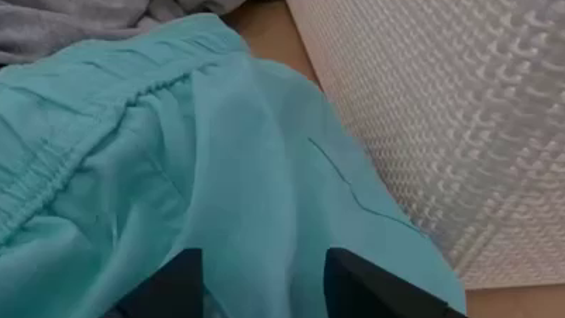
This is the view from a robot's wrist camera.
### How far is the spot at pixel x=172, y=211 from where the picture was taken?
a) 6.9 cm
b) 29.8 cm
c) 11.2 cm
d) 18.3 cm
c

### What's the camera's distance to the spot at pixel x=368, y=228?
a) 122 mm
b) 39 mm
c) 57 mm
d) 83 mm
a

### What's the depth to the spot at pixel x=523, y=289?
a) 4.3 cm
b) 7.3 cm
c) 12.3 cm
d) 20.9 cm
d

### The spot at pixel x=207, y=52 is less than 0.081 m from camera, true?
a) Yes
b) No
b

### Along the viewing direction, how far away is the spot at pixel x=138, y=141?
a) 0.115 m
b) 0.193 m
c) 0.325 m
a

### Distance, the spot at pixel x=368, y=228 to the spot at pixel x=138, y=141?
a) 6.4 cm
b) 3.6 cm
a

